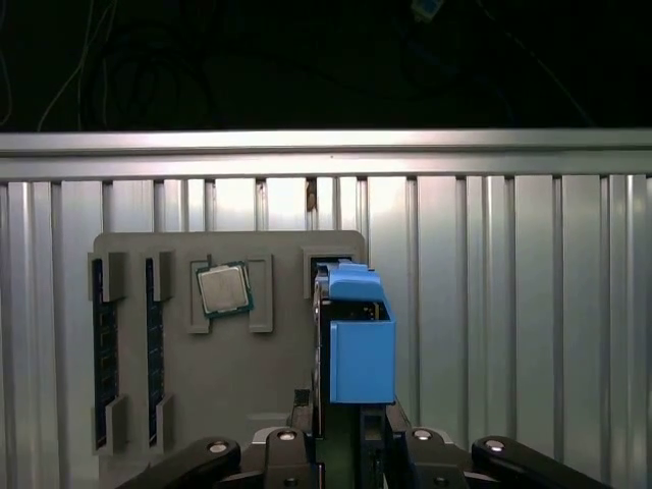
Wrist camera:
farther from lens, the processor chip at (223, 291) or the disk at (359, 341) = processor chip
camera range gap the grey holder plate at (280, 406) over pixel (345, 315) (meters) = 0.184
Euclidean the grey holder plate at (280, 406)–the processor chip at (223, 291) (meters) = 0.099
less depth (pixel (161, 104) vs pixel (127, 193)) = pixel (127, 193)
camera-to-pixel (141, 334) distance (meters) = 0.302
